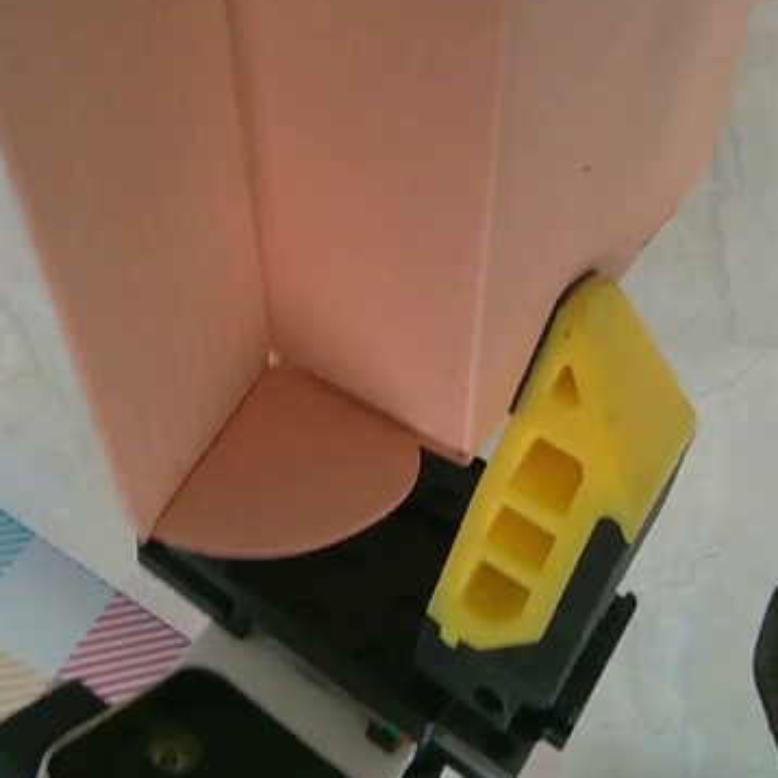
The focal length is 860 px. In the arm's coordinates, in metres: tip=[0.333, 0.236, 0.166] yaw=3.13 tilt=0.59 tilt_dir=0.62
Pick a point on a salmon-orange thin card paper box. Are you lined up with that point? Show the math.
Salmon-orange thin card paper box: at (344, 72)
Where the gripper would land: (563, 278)
Error right in the image ≈ -0.024 m
Error up in the image ≈ 0.042 m
Image right, in the arm's axes = (cos(yaw), sin(yaw)) = (cos(3.13), sin(3.13)) = (-1.000, 0.012)
Image up, in the arm's axes = (-sin(yaw), cos(yaw)) = (-0.012, -1.000)
Move = error right * image right + error up * image up = -0.024 * (-1.000, 0.012) + 0.042 * (-0.012, -1.000) = (0.023, -0.042) m
Target = tip + move = (0.333, 0.236) + (0.023, -0.042) = (0.356, 0.194) m
Distance to move = sqrt(0.023^2 + (-0.042)^2) = 0.048 m
Lined up (within 0.02 m)? 0.048 >= 0.02, so no
